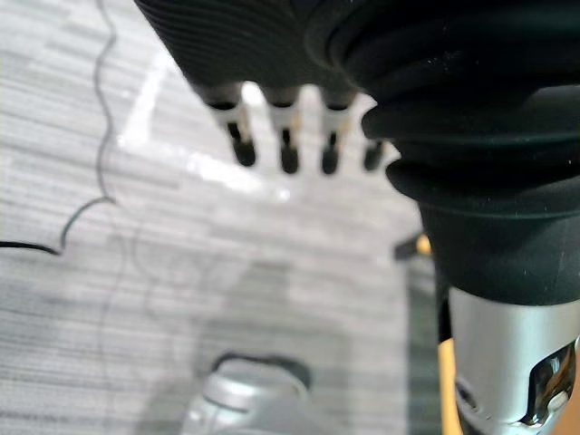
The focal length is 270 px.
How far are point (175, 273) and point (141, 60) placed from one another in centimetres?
55.2

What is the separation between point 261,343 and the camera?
0.544m

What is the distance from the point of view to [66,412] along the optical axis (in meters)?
0.420

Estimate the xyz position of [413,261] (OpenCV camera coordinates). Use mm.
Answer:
(301, 90, 730)

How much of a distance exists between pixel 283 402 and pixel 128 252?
16.73 inches

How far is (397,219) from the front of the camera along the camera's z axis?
0.767 metres

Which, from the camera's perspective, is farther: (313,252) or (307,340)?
(313,252)

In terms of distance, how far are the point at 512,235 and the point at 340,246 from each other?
624mm

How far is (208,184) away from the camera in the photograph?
0.630m

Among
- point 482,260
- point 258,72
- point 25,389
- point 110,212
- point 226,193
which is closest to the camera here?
point 482,260

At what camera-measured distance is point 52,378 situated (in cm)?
42.9

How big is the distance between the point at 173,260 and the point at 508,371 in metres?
0.565

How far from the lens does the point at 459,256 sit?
0.070m

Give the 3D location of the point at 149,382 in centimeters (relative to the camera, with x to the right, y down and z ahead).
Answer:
(-25.2, 26.1, 46.7)

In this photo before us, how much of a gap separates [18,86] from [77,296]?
0.470 metres

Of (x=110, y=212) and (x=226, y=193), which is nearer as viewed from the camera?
(x=110, y=212)

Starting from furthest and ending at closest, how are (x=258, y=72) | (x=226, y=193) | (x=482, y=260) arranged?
1. (x=226, y=193)
2. (x=258, y=72)
3. (x=482, y=260)

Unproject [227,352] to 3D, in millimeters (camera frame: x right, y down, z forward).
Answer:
(-134, 236, 520)

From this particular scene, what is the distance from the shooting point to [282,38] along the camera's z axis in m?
0.077

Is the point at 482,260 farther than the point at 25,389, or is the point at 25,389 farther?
the point at 25,389

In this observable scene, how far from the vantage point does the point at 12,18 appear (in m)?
0.618

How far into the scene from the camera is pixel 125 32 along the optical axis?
0.708 metres

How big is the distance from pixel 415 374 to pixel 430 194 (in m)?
0.684
